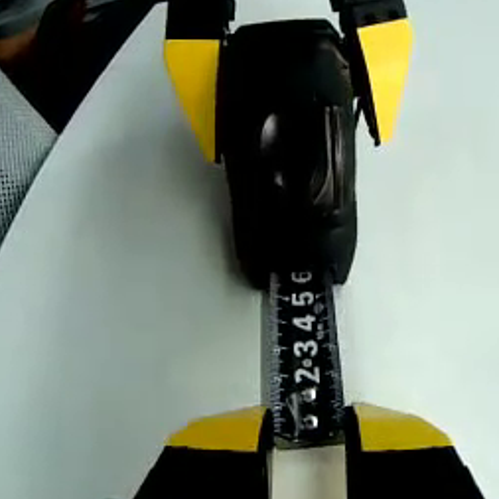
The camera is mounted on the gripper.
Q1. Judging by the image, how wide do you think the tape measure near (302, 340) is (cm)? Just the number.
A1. 2.4

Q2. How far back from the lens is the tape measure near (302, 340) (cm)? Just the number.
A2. 13.5

